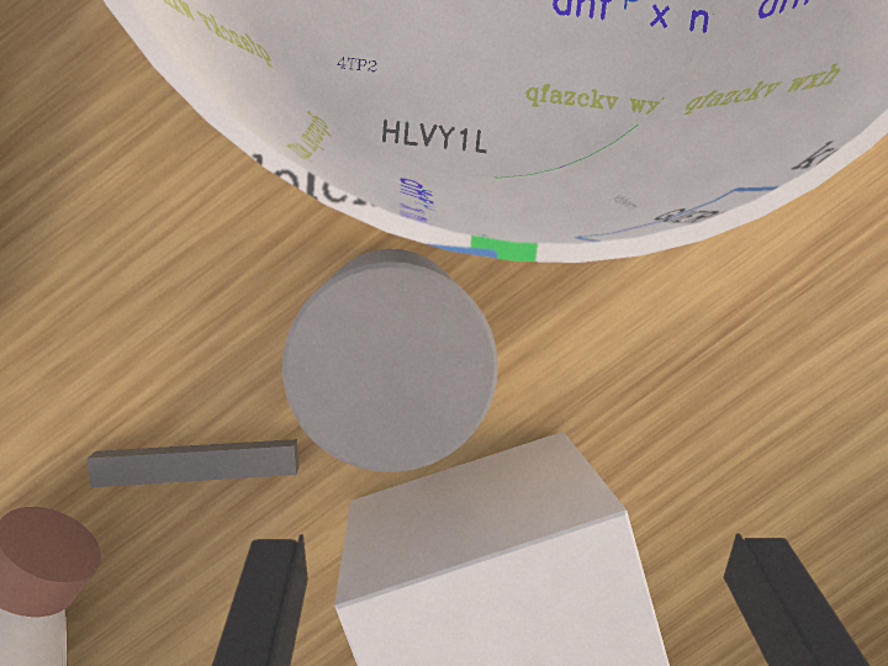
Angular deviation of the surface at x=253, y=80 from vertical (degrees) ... 14 degrees
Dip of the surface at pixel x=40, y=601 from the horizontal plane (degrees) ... 35 degrees
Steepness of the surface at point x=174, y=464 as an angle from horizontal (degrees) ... 0 degrees
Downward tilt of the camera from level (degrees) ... 79 degrees
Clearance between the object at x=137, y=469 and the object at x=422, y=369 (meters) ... 0.027 metres
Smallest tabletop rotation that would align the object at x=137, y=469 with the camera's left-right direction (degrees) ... 2 degrees
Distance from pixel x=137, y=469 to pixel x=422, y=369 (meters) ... 0.120 metres
